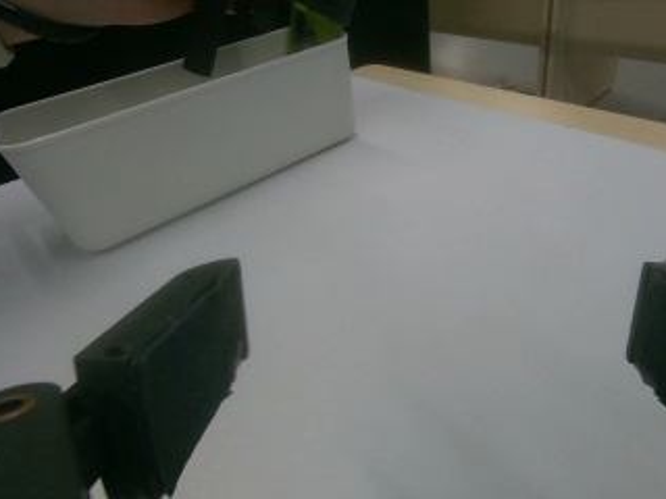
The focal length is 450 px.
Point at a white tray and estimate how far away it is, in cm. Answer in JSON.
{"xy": [130, 150], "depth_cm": 31.9}
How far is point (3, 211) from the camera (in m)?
0.414
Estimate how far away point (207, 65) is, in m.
0.394
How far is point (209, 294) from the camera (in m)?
0.075
